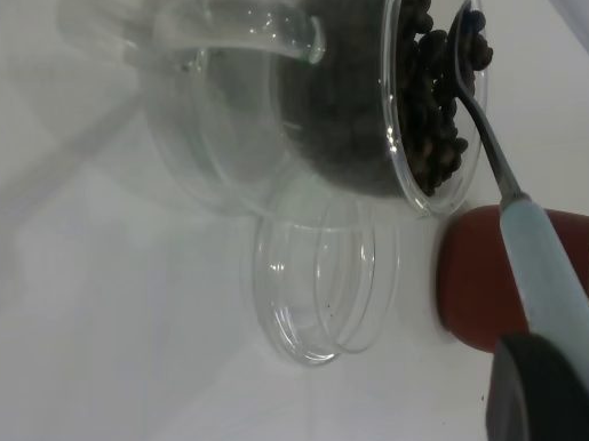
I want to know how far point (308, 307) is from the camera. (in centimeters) The depth is 30.4 cm.
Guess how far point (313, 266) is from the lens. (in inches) It's about 12.1 in away.
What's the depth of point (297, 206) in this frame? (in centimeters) 29.2 cm from the camera.
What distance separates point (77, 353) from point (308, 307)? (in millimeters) It comes to 122 mm.
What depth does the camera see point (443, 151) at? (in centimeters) Depth: 22.8 cm.
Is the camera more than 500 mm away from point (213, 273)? nope
